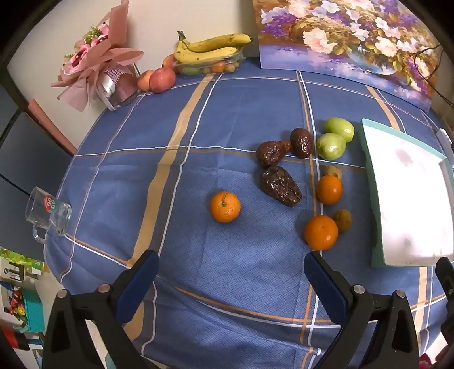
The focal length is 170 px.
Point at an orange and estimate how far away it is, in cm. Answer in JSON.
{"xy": [224, 206], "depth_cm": 19.1}
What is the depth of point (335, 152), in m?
0.20
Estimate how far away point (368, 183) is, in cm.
18.8
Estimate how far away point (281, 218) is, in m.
0.20
